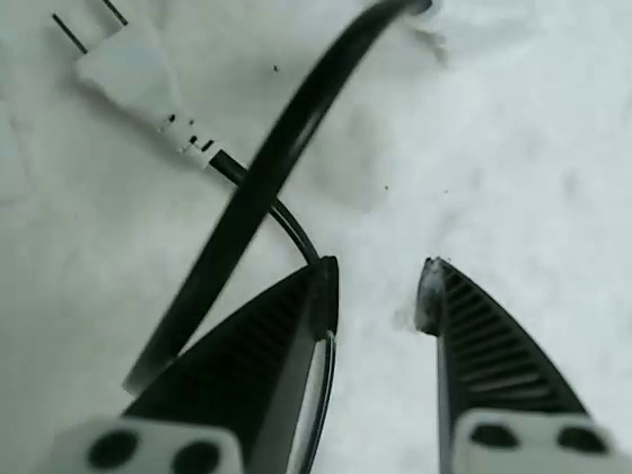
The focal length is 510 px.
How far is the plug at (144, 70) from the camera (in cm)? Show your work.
True span ~ 2.0 cm
Endpoints: (119, 106), (161, 47)
Span in pixels = sqrt((161 - 119)**2 + (106 - 47)**2) = 72 px
Depth = focal length * true span / span in pixels = 510 * 2.0 / 72 = 14.2 cm
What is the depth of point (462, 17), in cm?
12.7
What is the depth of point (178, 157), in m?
0.146
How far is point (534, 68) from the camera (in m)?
0.147
